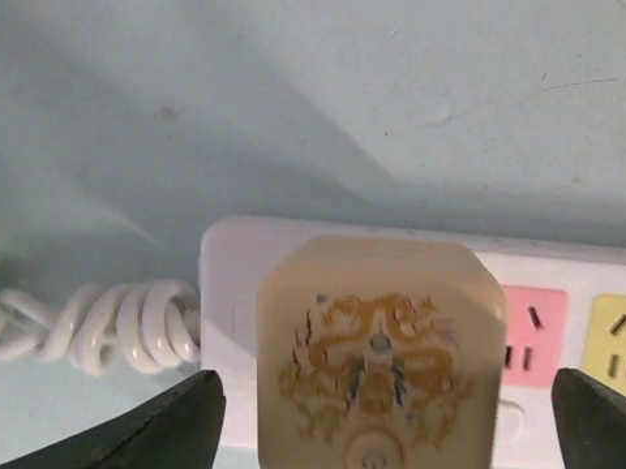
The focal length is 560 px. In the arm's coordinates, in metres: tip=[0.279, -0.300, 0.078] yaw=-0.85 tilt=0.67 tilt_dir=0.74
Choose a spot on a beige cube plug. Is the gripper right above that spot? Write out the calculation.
Beige cube plug: at (380, 358)
Going straight down, the gripper lands at: (388, 380)
Gap right in the image ≈ -0.002 m
Gap up in the image ≈ 0.013 m
Image right, in the arm's axes = (cos(yaw), sin(yaw)) = (cos(-0.85), sin(-0.85)) = (0.660, -0.751)
Image up, in the arm's axes = (-sin(yaw), cos(yaw)) = (0.751, 0.660)
Move = gap right × image right + gap up × image up = -0.002 × (0.660, -0.751) + 0.013 × (0.751, 0.660) = (0.008, 0.010) m
Goal = tip + move = (0.279, -0.300) + (0.008, 0.010) = (0.287, -0.290) m
Distance to move = √(0.008² + 0.010²) = 0.013 m
Lined up (within 0.02 m)? 0.013 < 0.02, so yes
